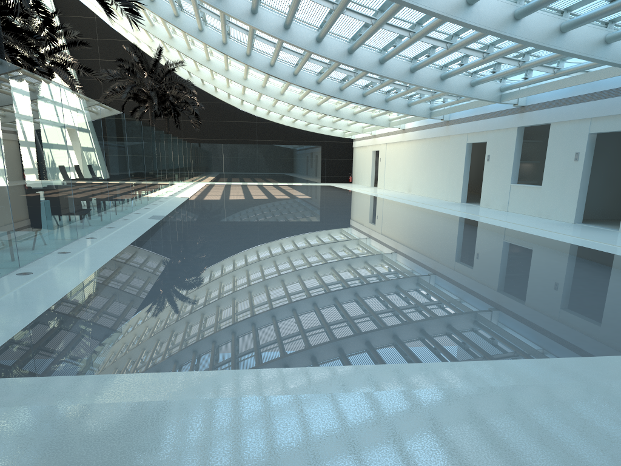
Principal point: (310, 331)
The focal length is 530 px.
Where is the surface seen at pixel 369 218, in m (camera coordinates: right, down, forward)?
(1.68, -3.19, 14.99)

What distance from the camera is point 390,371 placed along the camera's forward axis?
155 inches

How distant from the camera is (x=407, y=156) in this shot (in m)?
27.5

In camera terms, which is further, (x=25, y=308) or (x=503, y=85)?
(x=503, y=85)

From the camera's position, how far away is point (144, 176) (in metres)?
17.4

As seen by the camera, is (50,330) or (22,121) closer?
(50,330)

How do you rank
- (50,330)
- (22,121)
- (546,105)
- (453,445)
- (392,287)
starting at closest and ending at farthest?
(453,445) < (50,330) < (392,287) < (22,121) < (546,105)

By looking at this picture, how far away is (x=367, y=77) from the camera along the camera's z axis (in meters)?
18.3

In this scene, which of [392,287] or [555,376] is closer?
[555,376]

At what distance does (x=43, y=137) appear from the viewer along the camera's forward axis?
8.24 metres

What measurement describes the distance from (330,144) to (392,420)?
39276mm

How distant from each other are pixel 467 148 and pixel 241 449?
20.4m

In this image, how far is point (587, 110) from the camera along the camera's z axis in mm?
13355

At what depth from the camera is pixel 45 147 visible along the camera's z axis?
327 inches

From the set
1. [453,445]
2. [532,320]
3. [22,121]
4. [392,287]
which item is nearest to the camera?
[453,445]

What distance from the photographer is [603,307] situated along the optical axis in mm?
5833

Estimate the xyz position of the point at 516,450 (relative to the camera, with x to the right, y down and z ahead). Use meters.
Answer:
(1.09, 0.63, 2.79)

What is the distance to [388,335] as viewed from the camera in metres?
4.76

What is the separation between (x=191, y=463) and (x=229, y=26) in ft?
59.9

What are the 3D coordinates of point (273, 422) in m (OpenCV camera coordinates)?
(-0.21, 0.52, 3.05)

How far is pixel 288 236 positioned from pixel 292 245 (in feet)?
4.23

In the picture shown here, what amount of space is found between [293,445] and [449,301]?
371cm

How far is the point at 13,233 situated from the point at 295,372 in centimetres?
523
